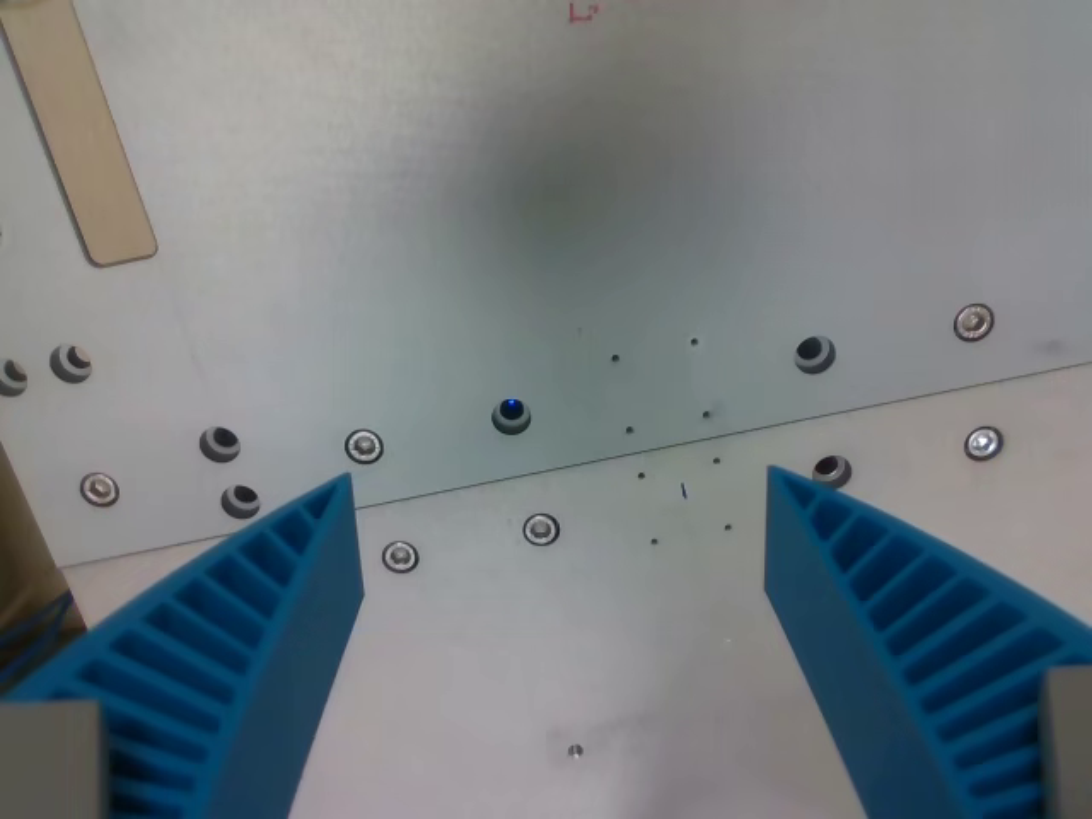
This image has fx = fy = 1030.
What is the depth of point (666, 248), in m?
0.445
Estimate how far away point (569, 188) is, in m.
0.434
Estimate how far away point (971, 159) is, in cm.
43.4
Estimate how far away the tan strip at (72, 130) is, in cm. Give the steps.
Real span ≈ 3.0 cm
Endpoints: (44, 140), (112, 117)
Span in pixels = √((112 - 44)² + (140 - 117)²) = 72 px
Distance = focal length × real span / span in pixels = 1030 × 3.0 / 72 = 42.9 cm
